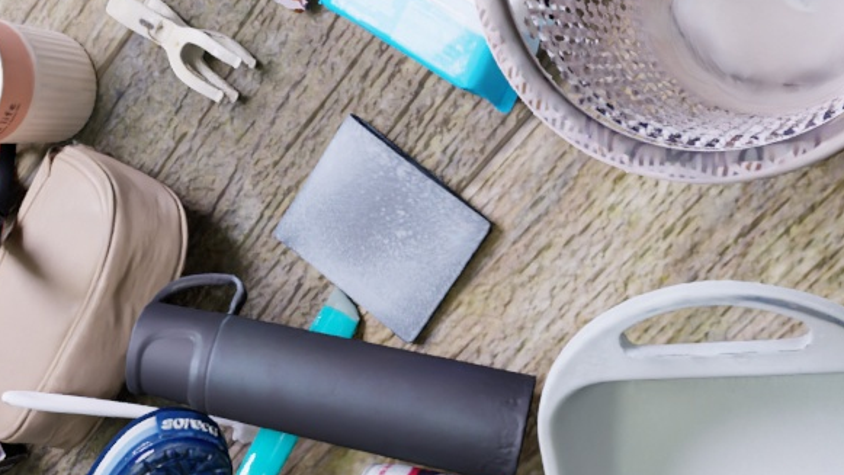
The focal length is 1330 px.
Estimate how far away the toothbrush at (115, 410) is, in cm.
86.9
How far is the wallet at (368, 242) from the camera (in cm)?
84.2
